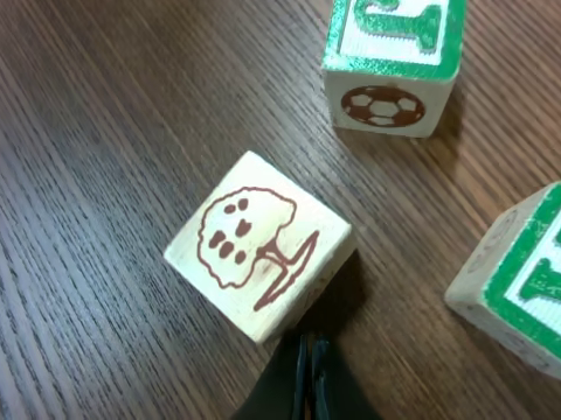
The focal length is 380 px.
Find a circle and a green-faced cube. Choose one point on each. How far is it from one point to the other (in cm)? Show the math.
Circle: at (383, 106), depth ≈ 9.5 cm
Green-faced cube: at (394, 48), depth ≈ 8.4 cm
Offset across the image ≈ 1.0 cm
Depth offset = 9.5 - 8.4 = 1.1 cm
Distance = √(offset across the image² + depth offset²) = √(1.0² + 1.1²) = 1.5 cm
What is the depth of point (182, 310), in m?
0.108
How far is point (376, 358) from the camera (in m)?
0.098
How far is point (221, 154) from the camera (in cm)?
11.7
